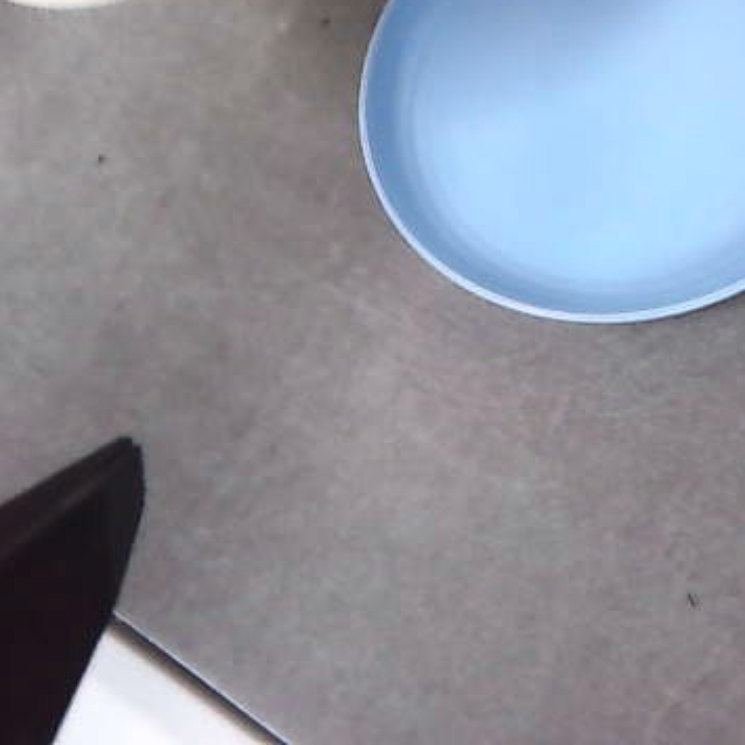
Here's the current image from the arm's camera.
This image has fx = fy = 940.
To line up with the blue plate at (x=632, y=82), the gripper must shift right.
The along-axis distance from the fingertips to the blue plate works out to 265 millimeters.
